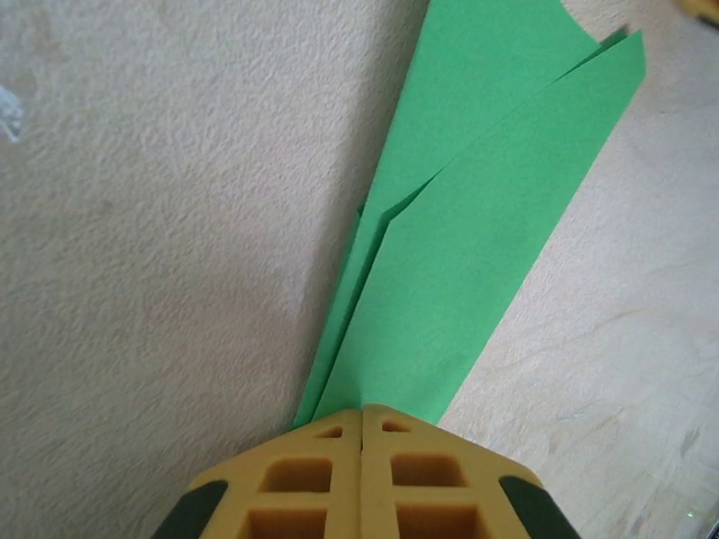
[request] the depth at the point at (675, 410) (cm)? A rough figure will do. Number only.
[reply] 21
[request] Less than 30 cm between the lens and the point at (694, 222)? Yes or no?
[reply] yes
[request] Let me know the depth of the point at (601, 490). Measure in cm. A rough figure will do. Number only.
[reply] 18
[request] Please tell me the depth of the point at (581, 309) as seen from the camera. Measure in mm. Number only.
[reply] 139
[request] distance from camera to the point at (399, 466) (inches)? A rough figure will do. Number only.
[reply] 3
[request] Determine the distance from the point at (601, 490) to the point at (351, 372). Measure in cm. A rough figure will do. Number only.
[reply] 16
